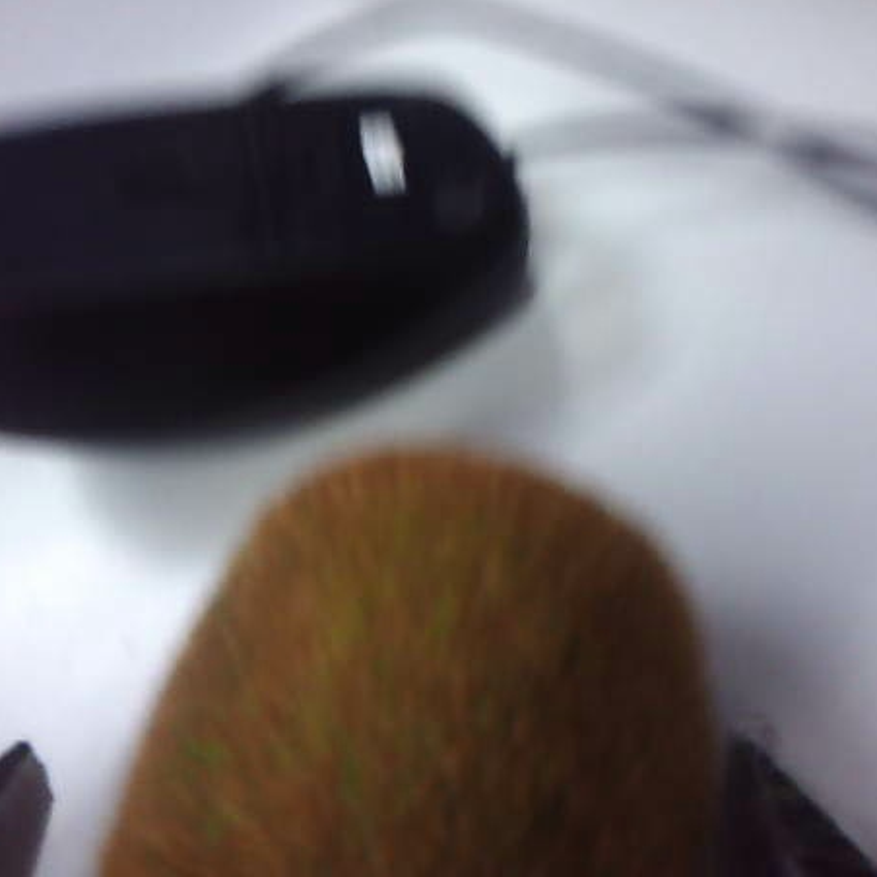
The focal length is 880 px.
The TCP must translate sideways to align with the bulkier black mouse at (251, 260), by 0.9 in left.
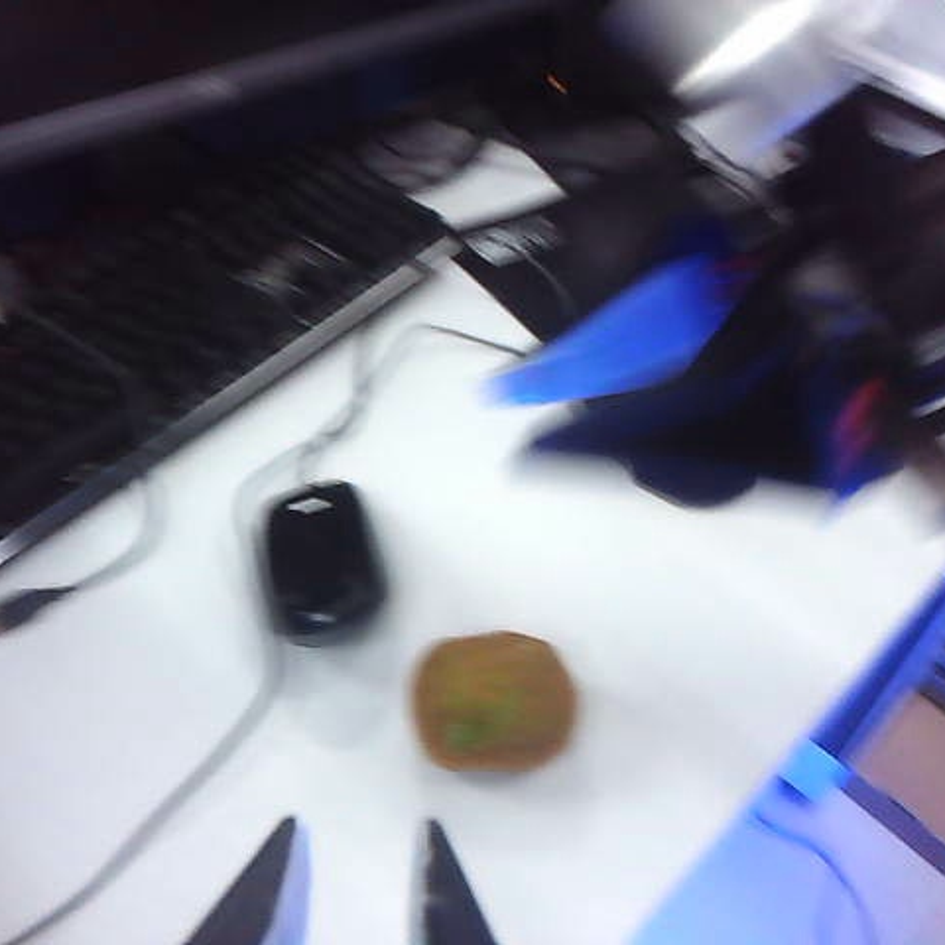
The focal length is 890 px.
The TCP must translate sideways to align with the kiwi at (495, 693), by 1.0 in right.
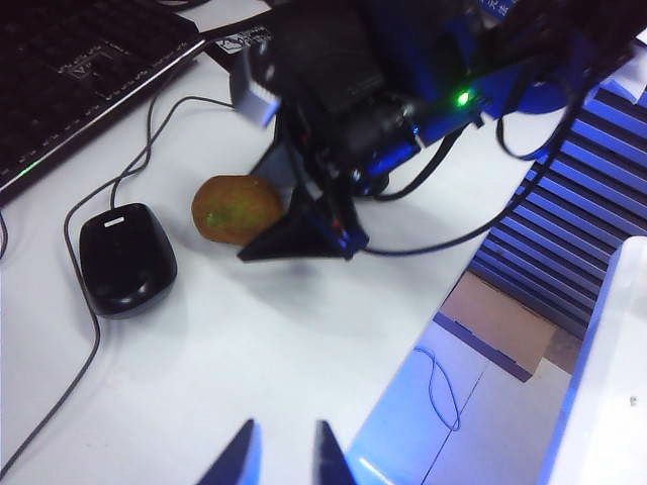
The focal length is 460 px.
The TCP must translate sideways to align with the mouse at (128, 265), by 5.0 in left.
